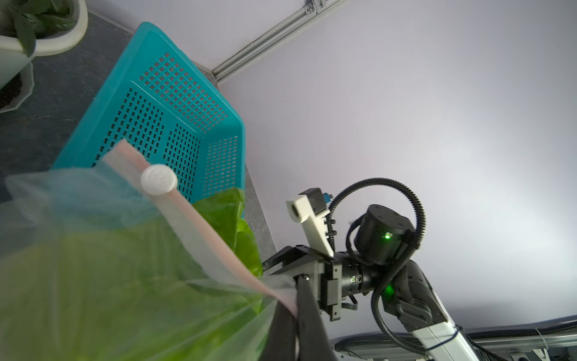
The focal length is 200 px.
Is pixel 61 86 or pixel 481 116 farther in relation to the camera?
pixel 481 116

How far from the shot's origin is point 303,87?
65.5 cm

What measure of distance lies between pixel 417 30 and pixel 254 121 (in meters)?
0.54

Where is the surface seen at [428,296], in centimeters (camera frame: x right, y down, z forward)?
(17.6, 14.3, 26.0)

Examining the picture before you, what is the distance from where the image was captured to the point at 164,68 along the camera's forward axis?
390 millimetres

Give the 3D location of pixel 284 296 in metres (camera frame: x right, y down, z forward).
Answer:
(-0.003, 0.045, 0.083)

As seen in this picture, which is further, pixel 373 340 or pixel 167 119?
pixel 373 340

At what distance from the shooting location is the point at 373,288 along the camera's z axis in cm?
27.2

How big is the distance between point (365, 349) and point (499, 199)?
0.60 m

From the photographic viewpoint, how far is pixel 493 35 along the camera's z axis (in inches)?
20.41

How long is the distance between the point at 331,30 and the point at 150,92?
522 millimetres

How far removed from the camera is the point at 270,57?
67.0 centimetres

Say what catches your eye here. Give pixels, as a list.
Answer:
- white slider [159,179]
- pink zip strip [199,225]

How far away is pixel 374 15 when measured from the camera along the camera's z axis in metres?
0.58

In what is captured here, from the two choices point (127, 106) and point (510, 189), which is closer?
point (127, 106)

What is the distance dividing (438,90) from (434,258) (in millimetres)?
459

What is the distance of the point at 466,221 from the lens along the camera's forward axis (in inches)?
22.67

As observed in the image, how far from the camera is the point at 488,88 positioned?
0.53 metres
